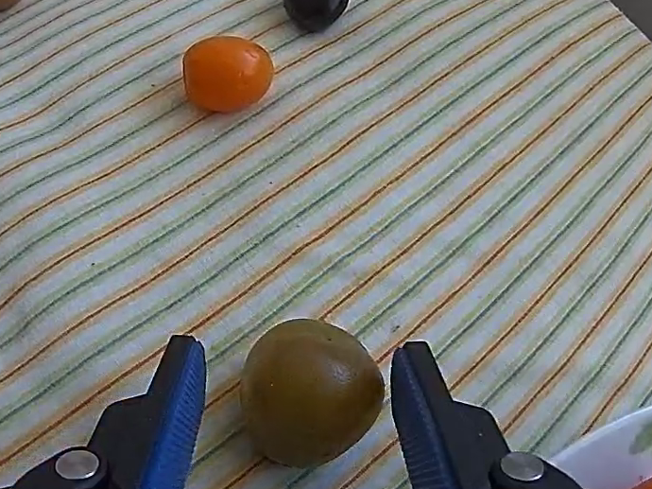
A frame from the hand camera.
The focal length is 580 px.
**Question:** How wide do my fingers need to spread to hold the green-brown round fruit at pixel 312,389, in cm?
**Answer:** 3.2 cm

**Question:** Can you tell how far the green-brown round fruit at pixel 312,389 is from the camera, in cm?
**Answer:** 11.6 cm

